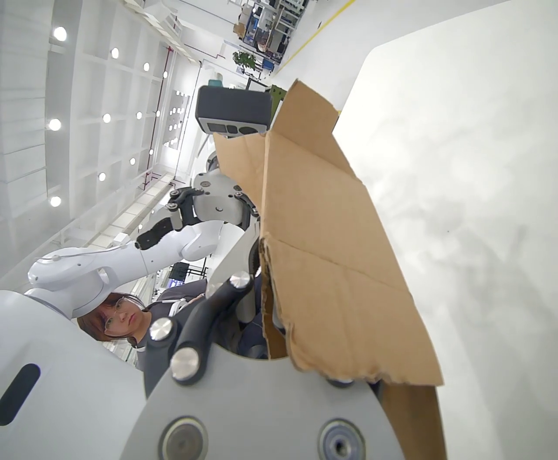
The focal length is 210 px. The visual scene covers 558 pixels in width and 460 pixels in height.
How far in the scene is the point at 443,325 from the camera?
22.2 centimetres

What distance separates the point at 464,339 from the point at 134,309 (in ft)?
3.21

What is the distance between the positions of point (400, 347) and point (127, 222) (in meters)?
6.84

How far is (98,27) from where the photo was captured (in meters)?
3.79

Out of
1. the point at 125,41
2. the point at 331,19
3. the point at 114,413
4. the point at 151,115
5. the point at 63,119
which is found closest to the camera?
the point at 114,413

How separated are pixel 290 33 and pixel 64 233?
6.69m

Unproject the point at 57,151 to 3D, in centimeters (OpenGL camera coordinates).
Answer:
(-422.4, 129.7, -385.1)

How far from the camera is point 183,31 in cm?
590.9

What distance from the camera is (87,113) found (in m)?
4.24

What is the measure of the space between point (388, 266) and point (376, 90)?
512mm

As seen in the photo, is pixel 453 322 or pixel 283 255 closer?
pixel 283 255

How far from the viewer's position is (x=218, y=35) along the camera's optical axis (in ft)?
16.93

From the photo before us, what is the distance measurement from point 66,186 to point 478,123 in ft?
19.77

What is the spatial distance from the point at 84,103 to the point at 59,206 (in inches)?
87.58

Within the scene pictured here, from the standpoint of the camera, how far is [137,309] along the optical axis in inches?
31.36

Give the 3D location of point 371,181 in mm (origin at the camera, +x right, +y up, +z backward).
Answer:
(196, 70, -400)

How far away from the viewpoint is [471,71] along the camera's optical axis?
254 mm

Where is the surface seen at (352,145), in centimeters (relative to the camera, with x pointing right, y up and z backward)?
(19.5, 17.4, -49.4)

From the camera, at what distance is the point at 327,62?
2.39m

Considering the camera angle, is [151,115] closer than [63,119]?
No

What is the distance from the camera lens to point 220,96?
18.0 cm

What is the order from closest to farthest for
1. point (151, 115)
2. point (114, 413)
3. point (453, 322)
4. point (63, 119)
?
point (453, 322) < point (114, 413) < point (63, 119) < point (151, 115)

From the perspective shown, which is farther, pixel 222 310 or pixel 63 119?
pixel 63 119
